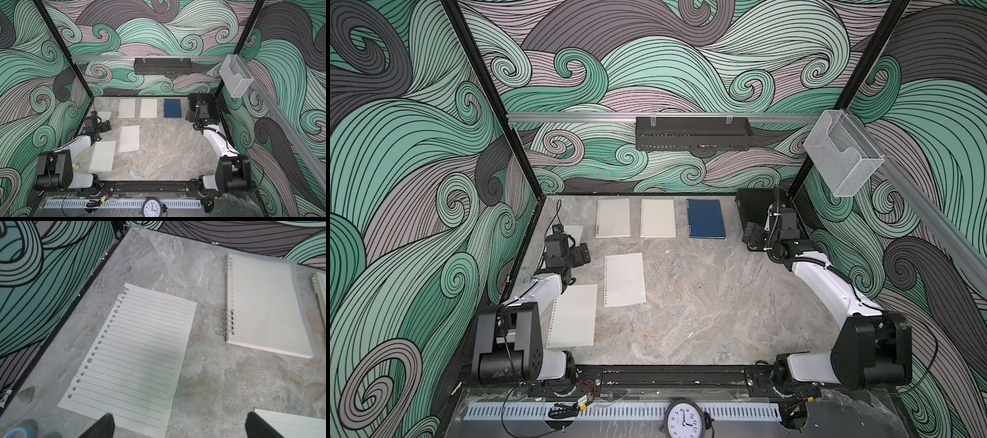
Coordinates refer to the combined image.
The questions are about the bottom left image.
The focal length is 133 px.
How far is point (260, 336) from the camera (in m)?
0.222
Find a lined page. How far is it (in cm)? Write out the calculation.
Location: (133, 356)
Edge pixels: (92, 344), (180, 371)
Apparent size = sqrt((180 - 92)^2 + (371 - 344)^2) = 92 px
True size ≈ 14.8 cm
Distance from the camera = focal length * true size / apparent size = 133 * 14.8 / 92 = 21.4 cm
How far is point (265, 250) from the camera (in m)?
0.344
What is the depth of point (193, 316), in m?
0.239
